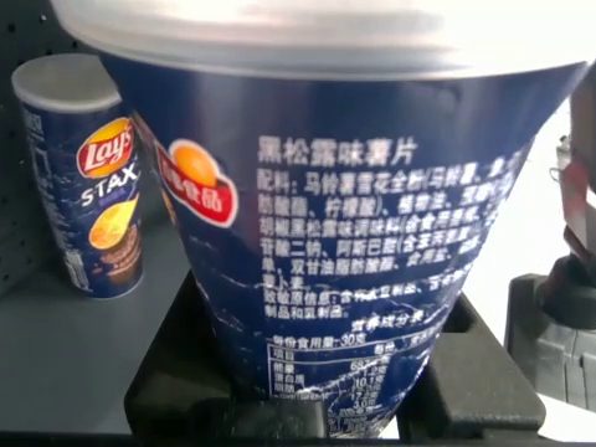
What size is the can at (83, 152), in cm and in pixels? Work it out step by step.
Physical size ≈ 20.6 cm
Endpoints: (60, 55), (118, 295)
Apparent size = √((118 − 60)² + (295 − 55)²) = 247 px
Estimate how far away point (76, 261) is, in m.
0.336
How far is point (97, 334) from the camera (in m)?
0.352
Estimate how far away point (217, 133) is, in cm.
4.0
